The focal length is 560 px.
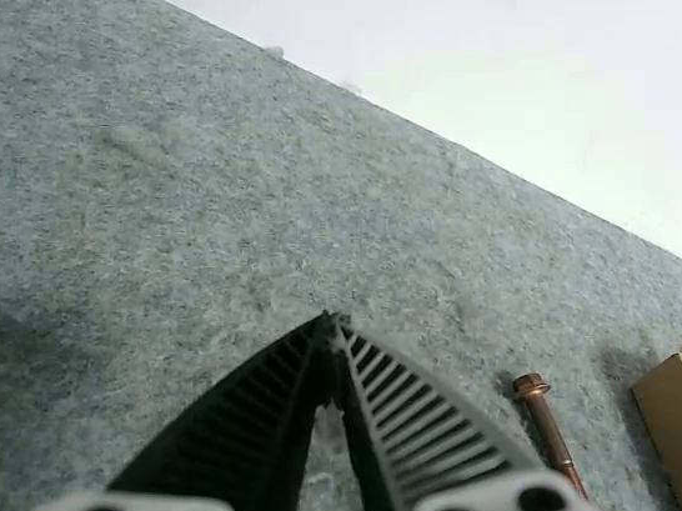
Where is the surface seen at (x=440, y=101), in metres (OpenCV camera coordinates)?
(0.077, -0.119, 0.431)

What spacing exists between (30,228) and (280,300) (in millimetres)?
104

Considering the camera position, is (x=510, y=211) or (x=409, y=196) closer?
(x=409, y=196)

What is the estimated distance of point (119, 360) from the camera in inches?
8.14

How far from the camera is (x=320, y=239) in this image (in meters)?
0.301

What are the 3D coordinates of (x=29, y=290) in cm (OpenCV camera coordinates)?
(-11.3, 1.3, 21.0)

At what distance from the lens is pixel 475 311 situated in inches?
12.58

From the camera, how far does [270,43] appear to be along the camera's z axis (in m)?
0.412

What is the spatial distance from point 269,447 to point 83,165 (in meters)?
0.213

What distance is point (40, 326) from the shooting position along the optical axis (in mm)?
203

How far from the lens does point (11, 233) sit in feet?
0.729

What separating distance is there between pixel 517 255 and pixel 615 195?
154 millimetres

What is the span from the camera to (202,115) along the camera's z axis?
327mm

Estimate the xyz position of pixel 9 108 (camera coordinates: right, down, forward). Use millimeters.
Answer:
(-151, -67, 264)

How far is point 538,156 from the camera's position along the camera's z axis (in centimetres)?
45.6

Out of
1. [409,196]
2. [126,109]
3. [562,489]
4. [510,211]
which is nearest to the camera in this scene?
[562,489]

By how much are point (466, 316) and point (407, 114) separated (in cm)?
19.5

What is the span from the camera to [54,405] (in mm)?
187

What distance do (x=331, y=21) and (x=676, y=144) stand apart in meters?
0.287

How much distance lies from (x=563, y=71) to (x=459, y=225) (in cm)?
14.6

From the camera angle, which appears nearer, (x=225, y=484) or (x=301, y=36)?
(x=225, y=484)

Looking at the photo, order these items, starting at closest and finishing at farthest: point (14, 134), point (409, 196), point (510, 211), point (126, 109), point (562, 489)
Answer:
point (562, 489), point (14, 134), point (126, 109), point (409, 196), point (510, 211)

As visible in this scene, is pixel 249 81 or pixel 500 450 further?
pixel 249 81
